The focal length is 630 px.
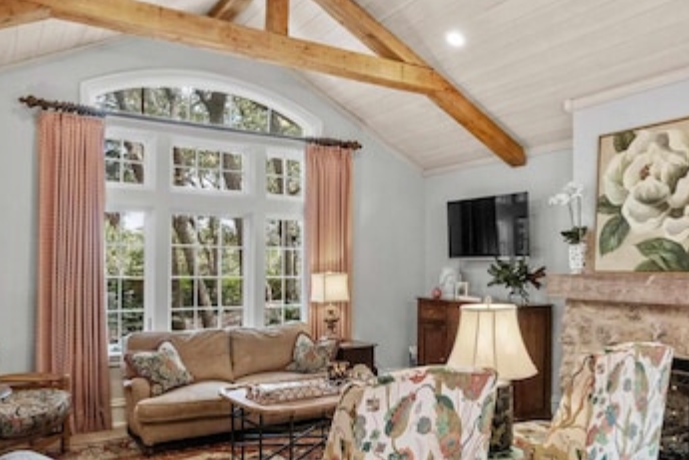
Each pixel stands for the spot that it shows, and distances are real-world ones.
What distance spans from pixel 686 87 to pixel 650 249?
3.68ft

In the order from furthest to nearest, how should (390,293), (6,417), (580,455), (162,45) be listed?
(390,293) > (162,45) > (6,417) > (580,455)

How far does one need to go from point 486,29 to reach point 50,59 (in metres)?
3.59

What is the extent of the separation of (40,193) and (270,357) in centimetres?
237

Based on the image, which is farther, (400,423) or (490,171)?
(490,171)

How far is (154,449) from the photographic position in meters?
4.69

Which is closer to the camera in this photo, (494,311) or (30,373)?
(494,311)

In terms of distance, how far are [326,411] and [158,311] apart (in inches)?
91.9

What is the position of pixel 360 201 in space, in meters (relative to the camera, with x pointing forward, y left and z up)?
(7.03, -0.19, 0.31)

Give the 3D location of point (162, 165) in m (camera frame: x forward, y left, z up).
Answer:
(5.93, 1.69, 0.59)

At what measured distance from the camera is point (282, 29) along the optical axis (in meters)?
4.74

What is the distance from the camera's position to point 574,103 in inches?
200

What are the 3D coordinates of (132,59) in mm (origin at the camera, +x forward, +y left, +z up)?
(5847, 1916, 1537)

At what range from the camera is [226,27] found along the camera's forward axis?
4431mm

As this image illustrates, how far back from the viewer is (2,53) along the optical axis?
4.83 meters

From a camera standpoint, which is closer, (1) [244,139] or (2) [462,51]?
(2) [462,51]

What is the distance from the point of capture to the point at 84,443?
4.90 metres

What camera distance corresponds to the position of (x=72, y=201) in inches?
209

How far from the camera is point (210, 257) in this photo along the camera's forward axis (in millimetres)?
6205

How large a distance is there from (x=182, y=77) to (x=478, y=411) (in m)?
4.84

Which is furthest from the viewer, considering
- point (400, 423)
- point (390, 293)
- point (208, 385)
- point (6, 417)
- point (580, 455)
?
point (390, 293)

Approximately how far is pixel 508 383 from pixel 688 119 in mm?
2594

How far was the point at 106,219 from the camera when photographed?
5728mm
